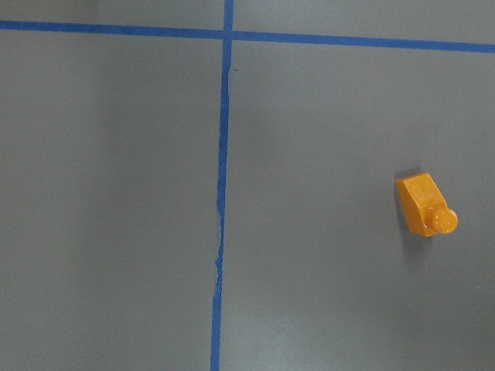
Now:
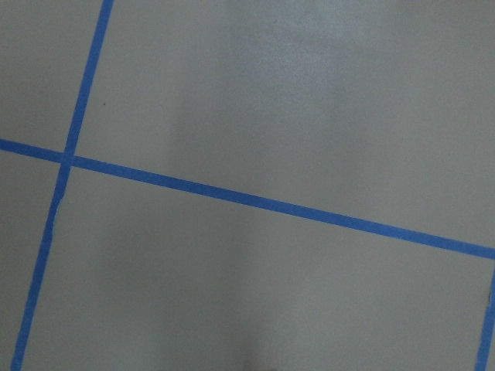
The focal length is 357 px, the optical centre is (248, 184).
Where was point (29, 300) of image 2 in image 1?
[220, 152]
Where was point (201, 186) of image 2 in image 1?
[338, 38]
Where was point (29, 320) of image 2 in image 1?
[224, 168]
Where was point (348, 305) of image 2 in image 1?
[464, 110]
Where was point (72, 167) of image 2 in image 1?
[232, 40]
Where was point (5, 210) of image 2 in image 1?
[185, 85]
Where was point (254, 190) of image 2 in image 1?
[380, 34]
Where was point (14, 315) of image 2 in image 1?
[211, 167]
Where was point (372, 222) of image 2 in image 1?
[472, 44]
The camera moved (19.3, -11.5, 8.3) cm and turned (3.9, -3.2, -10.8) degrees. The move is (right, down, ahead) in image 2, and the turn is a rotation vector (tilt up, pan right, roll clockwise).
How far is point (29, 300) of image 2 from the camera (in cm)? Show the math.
In image 1: (220, 152)
Lens distortion: small
Corrected for the turn = (220, 152) rotated by (-3.9, 3.2, 10.8) degrees = (244, 174)
Disparity in x = 244 - 29 = 215 px
Pixels from centre = 244 - 248 = -4 px
Depth = (focal length · move right - pixels from centre · move ahead) / disparity = (357 · 19.3 - (-4) · 8.3) / 215 = (6890.1 - (-33.2)) / 215 = 6923.3 / 215 = 32.2 cm
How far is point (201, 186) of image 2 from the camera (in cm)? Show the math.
In image 1: (338, 38)
Lens distortion: small
Corrected for the turn = (338, 38) rotated by (-3.9, 3.2, 10.8) degrees = (381, 84)
Disparity in x = 381 - 201 = 180 px
Pixels from centre = 381 - 248 = 133 px
Depth = (focal length · move right - pixels from centre · move ahead) / disparity = (357 · 19.3 - 133 · 8.3) / 180 = (6890.1 - 1103.9) / 180 = 5786.2 / 180 = 32.1 cm
